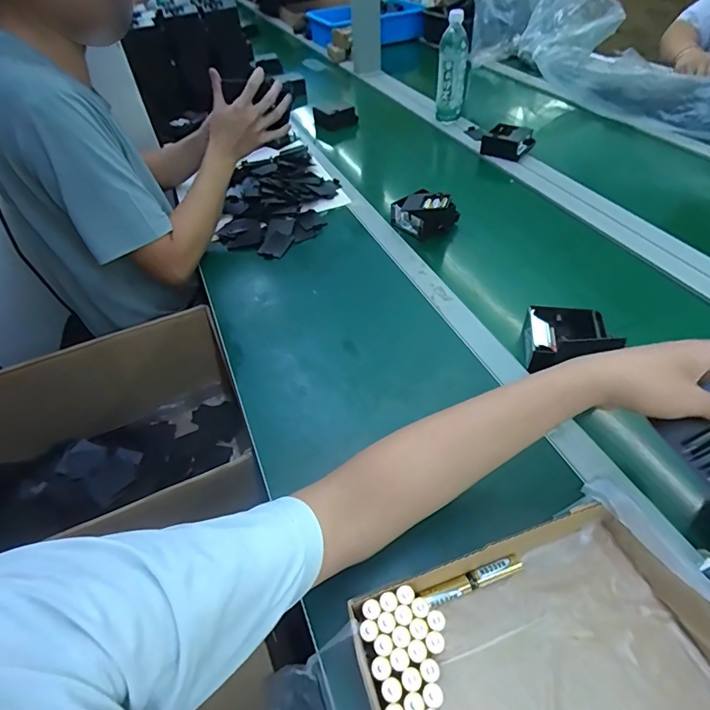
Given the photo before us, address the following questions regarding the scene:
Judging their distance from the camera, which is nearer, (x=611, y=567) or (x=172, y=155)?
(x=611, y=567)

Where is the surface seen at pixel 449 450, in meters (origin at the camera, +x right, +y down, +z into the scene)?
(0.081, 0.082, 0.379)

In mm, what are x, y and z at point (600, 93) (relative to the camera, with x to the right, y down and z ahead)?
(641, -682, 1154)

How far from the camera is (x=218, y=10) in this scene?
117.7 cm

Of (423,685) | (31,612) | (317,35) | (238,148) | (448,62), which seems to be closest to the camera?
(31,612)

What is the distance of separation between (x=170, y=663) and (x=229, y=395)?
63.8 centimetres

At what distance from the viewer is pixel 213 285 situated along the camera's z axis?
71.4 cm

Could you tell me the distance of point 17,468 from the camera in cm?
77.3

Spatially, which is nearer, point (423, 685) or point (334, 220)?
point (423, 685)

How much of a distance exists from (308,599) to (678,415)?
34.6 centimetres

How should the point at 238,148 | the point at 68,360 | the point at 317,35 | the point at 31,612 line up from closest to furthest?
the point at 31,612 → the point at 68,360 → the point at 238,148 → the point at 317,35

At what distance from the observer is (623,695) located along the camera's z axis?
0.330 meters

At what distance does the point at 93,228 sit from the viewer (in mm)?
619

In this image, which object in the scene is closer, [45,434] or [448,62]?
[45,434]

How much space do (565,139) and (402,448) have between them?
4.028ft

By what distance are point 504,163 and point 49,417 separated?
1.036 metres

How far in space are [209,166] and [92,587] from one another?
0.728 meters

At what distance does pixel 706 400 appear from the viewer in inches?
14.67

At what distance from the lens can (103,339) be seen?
71.2 cm

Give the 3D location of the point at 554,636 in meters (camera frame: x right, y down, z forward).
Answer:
(0.161, 0.227, 0.356)

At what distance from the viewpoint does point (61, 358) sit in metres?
0.698

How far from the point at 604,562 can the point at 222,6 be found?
1.487 m

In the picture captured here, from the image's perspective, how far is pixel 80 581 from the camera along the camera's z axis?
0.742 ft
